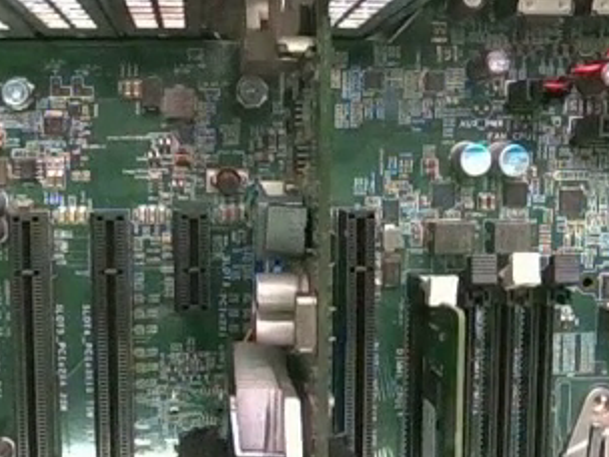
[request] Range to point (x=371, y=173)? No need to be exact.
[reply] 20 cm.
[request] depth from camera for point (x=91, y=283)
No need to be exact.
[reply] 20 cm.
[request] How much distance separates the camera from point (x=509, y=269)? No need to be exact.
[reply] 19 cm.
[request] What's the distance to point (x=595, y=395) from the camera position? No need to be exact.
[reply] 22 cm.
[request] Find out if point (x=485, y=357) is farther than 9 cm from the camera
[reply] Yes.
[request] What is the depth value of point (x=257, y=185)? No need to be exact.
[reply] 20 cm.
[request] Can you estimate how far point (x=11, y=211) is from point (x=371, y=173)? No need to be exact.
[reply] 9 cm.
